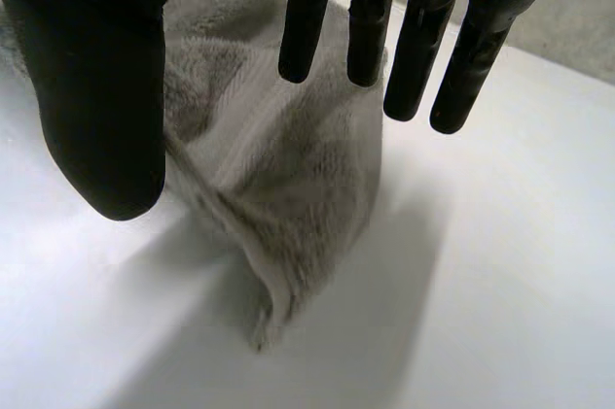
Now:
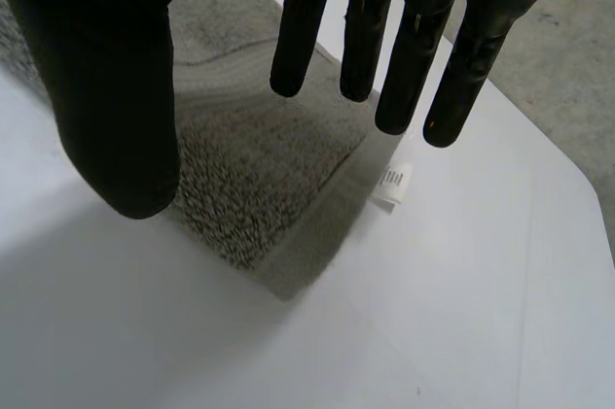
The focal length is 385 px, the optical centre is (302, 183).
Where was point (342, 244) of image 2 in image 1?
moved
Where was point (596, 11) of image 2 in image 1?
out of view
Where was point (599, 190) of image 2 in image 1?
out of view
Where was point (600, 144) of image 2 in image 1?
out of view
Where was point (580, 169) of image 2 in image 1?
out of view
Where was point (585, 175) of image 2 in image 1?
out of view
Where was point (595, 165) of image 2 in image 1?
out of view
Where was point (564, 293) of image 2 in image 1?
out of view
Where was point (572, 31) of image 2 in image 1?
out of view
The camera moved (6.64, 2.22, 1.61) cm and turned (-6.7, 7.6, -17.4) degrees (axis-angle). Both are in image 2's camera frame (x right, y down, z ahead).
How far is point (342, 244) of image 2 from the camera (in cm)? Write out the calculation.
Same point in image 1: it moved, so can't triangulate
Depth ≈ 18.6 cm
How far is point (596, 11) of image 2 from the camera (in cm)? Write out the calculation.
Same point in image 1: out of view, so can't triangulate
Depth ≈ 49.9 cm
